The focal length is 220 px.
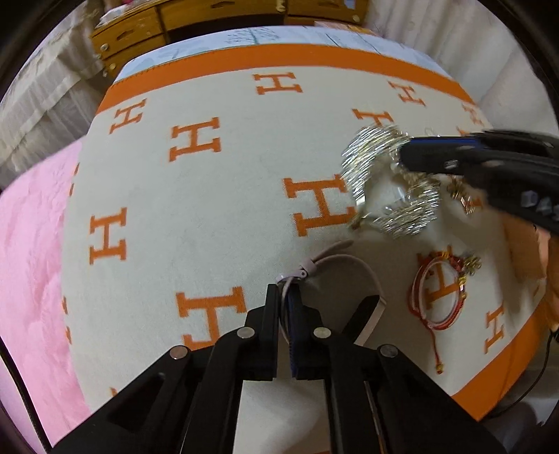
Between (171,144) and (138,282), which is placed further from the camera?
(171,144)

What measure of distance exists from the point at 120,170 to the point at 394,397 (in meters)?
0.236

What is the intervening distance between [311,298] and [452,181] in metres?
0.185

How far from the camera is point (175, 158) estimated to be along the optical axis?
15.5 cm

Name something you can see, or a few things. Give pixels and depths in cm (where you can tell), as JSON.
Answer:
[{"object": "pink blanket", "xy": [31, 265]}, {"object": "red string bracelet", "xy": [437, 297]}, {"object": "beige headband", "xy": [349, 260], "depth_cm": 13.7}]

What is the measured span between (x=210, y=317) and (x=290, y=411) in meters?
0.084

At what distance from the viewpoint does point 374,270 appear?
13.6 centimetres

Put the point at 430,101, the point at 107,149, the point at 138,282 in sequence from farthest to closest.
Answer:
the point at 430,101
the point at 107,149
the point at 138,282

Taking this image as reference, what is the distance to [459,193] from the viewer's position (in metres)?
0.157

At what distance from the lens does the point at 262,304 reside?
0.422 ft

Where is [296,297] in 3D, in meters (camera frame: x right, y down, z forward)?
(0.009, 0.030, 0.104)

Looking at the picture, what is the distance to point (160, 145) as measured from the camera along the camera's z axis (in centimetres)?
15.9

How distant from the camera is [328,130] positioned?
167mm

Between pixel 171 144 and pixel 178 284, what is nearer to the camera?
pixel 178 284

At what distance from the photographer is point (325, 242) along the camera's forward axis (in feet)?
0.460

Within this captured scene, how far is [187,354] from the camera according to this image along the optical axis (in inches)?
2.43

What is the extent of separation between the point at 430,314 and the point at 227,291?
152mm

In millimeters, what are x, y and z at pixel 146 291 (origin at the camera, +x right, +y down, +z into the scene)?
(-93, 38, 127)
